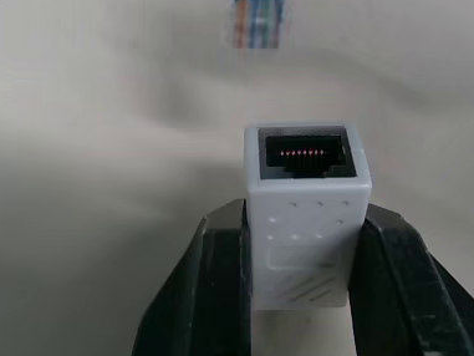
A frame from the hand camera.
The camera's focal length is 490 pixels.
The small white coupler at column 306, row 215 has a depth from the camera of 8 cm.
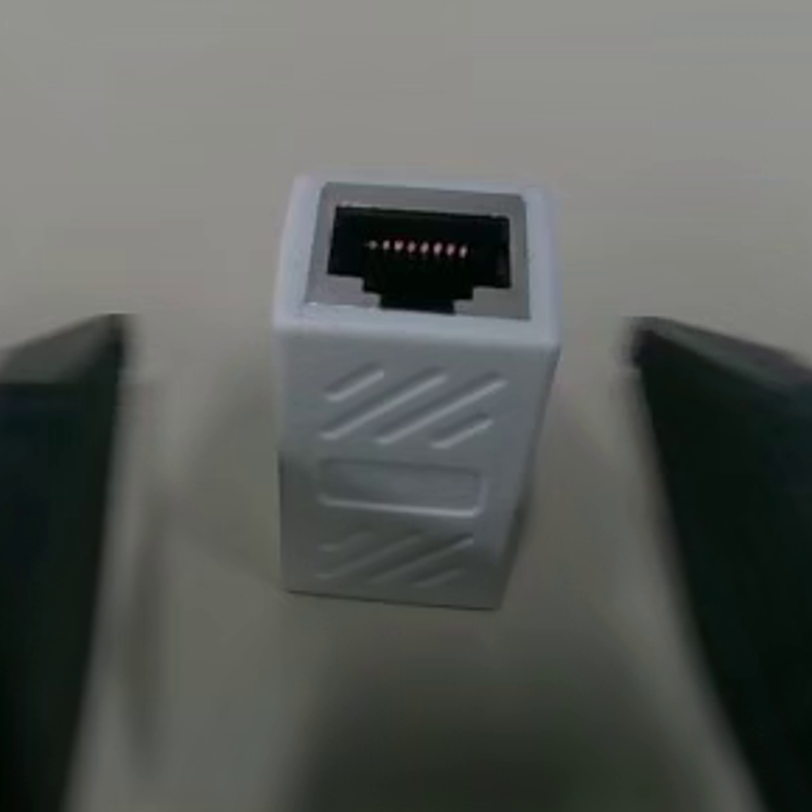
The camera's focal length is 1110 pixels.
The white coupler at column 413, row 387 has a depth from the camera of 9 cm.
